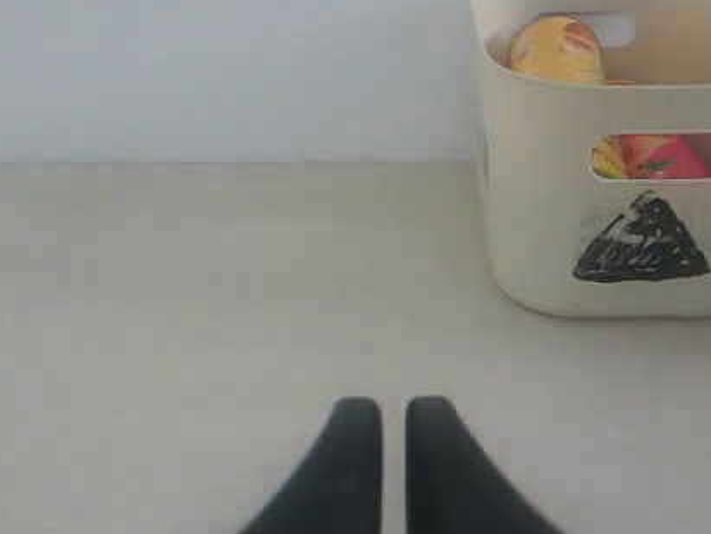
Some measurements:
(1) Please tell me the depth of the triangle bin seen at <539, 197> as seen from the camera. A rough figure will do.
Solution: 446 millimetres
(2) Looking at this photo, is the spot at <555, 521> or the spot at <129, 309> farther from where the picture was taken?
Solution: the spot at <129, 309>
(3) how far away is the spot at <90, 503> from the camera in this shot
A rough figure will do.
Solution: 372 millimetres
